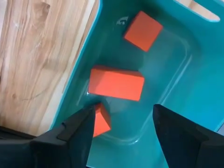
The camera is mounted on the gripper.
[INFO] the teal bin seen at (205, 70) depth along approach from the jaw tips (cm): 8
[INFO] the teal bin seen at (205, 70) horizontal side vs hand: right
